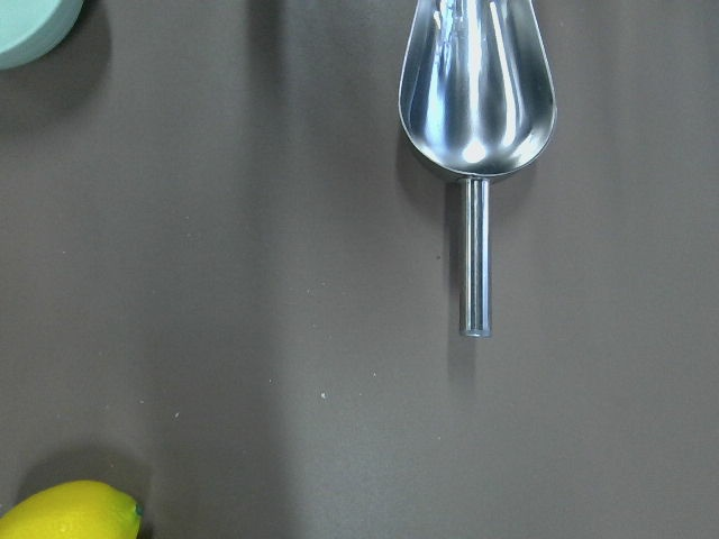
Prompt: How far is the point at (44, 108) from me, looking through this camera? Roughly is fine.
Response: I'd estimate 346 millimeters.

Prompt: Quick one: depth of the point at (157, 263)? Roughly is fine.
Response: Looks like 347 millimeters.

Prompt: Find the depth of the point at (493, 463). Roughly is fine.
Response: 352 millimeters from the camera.

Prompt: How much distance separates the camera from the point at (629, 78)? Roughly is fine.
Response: Roughly 360 millimeters from the viewpoint.

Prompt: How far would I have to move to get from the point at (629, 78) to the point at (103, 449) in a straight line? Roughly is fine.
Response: Best guess: 437 millimeters.

